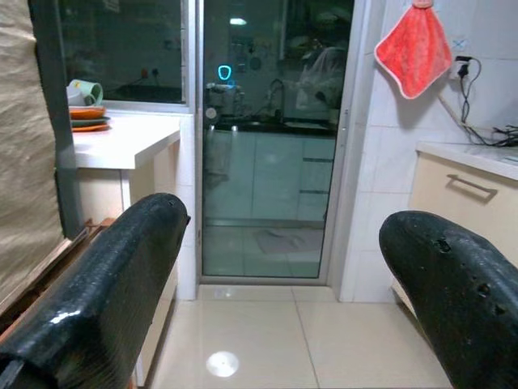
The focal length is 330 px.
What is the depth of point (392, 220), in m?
0.097
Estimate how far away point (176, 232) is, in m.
0.097
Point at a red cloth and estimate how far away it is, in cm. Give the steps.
Position in the image: (414, 53)
Opposite edges: (395, 27), (439, 76)
Apparent size = √((439 - 395)² + (76 - 27)²) = 66 px
True size ≈ 20.4 cm
Depth = focal length × true size / apparent size = 330 × 20.4 / 66 = 102.0 cm
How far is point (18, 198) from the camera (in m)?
0.442
